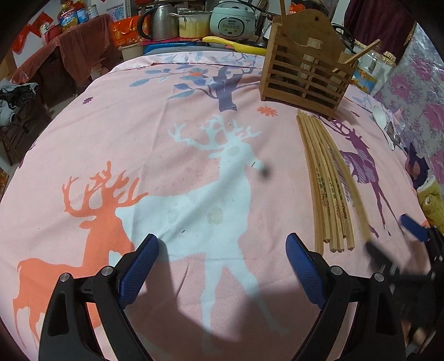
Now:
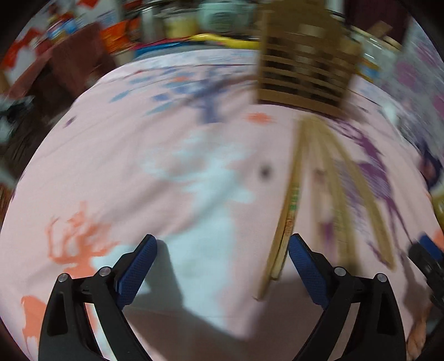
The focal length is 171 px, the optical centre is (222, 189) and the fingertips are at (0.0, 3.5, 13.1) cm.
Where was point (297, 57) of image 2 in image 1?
[300, 64]
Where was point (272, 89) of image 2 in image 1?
[277, 89]
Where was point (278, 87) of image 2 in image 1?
[282, 87]
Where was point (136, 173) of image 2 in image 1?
[166, 141]
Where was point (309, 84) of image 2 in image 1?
[310, 87]
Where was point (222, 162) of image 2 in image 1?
[240, 138]
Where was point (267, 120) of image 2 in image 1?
[271, 113]
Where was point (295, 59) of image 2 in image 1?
[299, 66]
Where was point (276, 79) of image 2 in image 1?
[281, 81]
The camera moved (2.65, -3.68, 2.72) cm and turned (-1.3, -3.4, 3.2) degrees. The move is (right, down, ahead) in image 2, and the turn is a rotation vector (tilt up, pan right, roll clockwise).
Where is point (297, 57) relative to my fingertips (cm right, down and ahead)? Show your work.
Match in image 1: (300, 64)
Lens distortion: too large to triangulate
Estimated depth ≈ 15.0 cm
Right of the camera ≈ 9.2 cm
Down from the camera ≈ -16.2 cm
From the fingertips = (right, down, depth) - fingertips = (9.2, -16.2, 15.0) - (0.0, 3.5, 13.1) = (9.2, -19.7, 1.9) cm
Between the fingers? no
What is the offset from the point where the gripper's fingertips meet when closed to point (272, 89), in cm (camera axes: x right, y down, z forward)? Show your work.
Match in image 1: (277, 89)
Lens distortion: too large to triangulate
Estimated depth ≈ 19.6 cm
Right of the camera ≈ 6.7 cm
Down from the camera ≈ -13.4 cm
From the fingertips = (right, down, depth) - fingertips = (6.7, -13.4, 19.6) - (0.0, 3.5, 13.1) = (6.7, -16.9, 6.5) cm
Between the fingers? no
